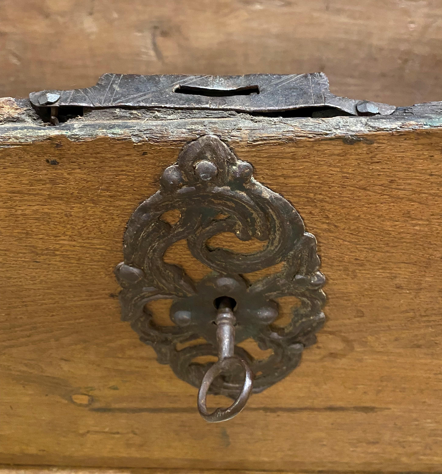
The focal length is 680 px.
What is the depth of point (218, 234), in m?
0.442
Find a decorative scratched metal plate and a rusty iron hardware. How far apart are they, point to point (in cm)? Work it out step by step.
Decorative scratched metal plate: pixel (193, 306), depth ≈ 49.1 cm
Rusty iron hardware: pixel (211, 95), depth ≈ 46.9 cm
Offset across the image ≈ 14.8 cm
Depth offset = 49.1 − 46.9 = 2.2 cm
Distance = √(offset across the image² + depth offset²) = √(14.8² + 2.2²) = 15.0 cm
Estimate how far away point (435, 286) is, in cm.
46.8
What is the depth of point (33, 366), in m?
0.546
